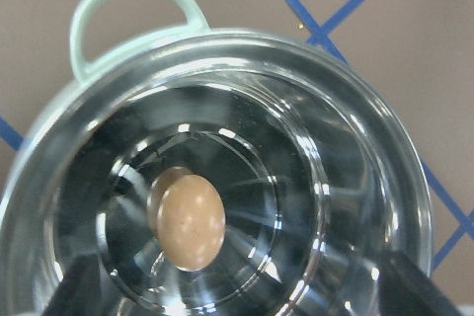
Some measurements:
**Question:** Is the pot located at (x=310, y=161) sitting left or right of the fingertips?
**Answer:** right

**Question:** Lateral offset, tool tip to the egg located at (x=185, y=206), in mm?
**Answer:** left 21 millimetres

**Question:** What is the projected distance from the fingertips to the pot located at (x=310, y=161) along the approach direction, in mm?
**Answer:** 156 millimetres

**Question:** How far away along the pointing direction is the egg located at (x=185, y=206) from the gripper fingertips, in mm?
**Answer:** 108 millimetres

